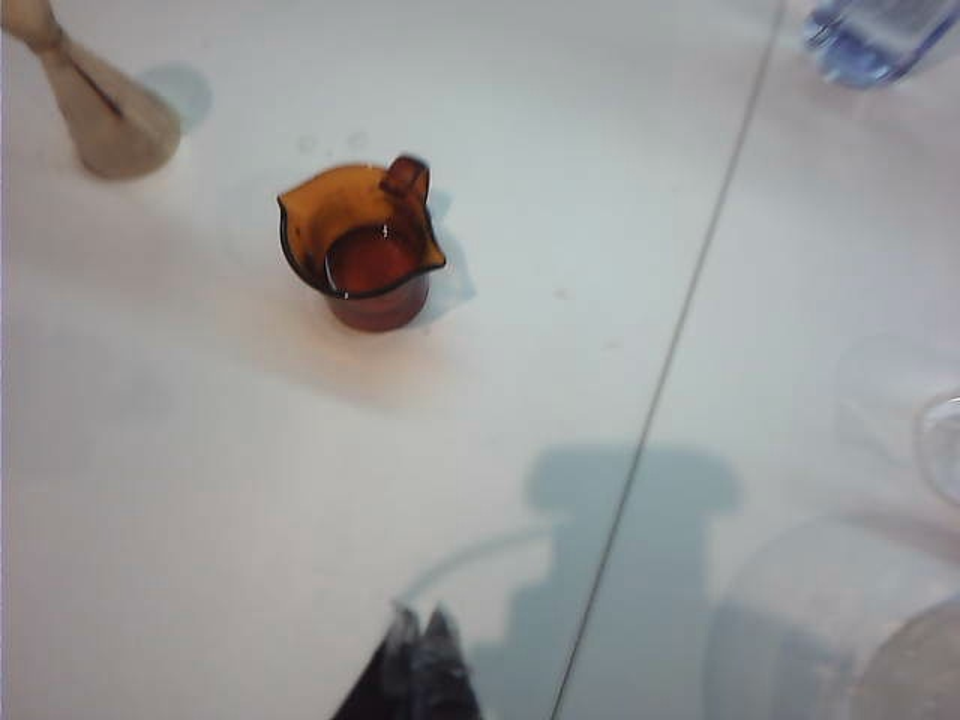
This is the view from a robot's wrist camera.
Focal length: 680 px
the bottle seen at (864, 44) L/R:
right
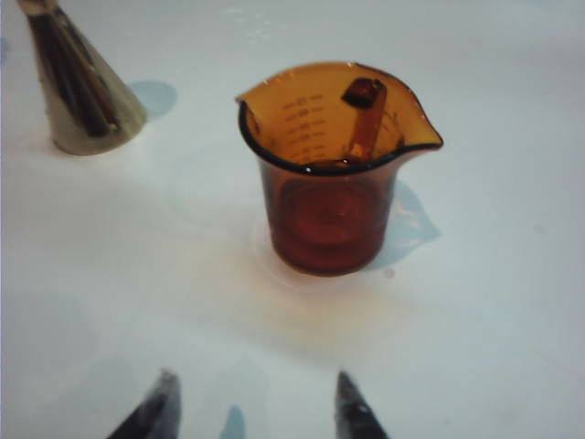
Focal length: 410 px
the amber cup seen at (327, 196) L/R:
right
